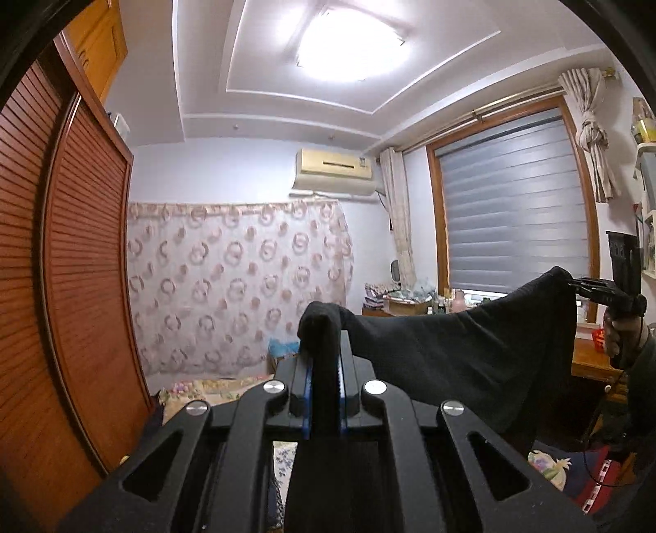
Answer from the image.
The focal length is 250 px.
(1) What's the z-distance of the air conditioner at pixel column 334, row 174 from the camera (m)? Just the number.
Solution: 2.29
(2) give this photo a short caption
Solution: bedroom seen past a black gripper
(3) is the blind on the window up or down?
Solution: the blind is pulled down over the window.
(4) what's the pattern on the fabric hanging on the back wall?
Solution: it has rows of ring-like shapes with smaller blotches between them.
